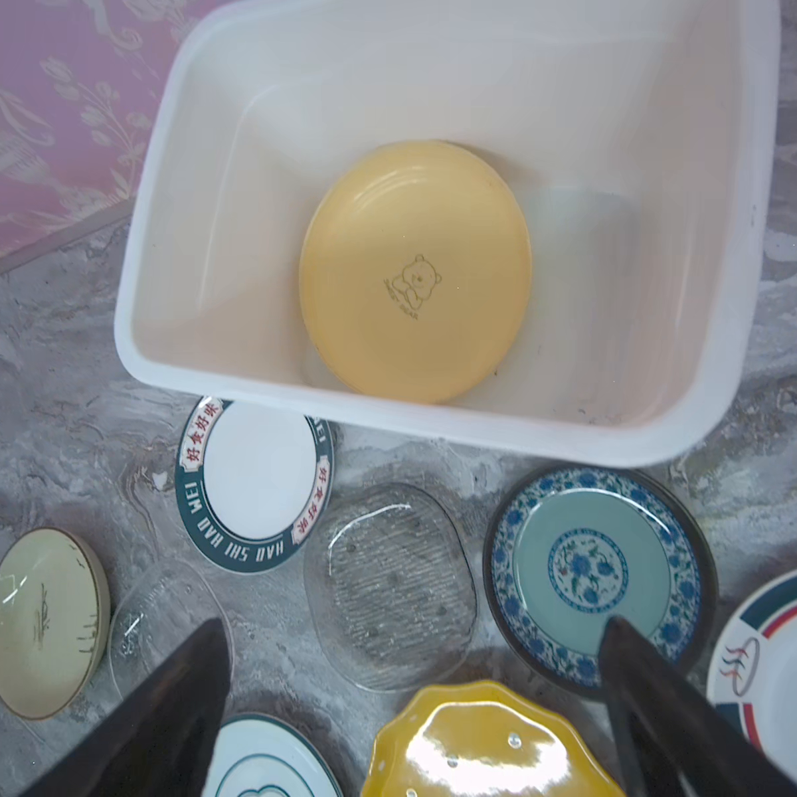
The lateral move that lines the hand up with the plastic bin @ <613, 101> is 13 cm to the right.
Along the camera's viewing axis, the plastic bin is 28 cm out.
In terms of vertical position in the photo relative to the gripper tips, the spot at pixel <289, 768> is further down.
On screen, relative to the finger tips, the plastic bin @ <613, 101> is higher.
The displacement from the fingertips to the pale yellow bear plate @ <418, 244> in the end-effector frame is 1 cm to the right, 2 cm up and 33 cm forward.
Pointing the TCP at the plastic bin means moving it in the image up.
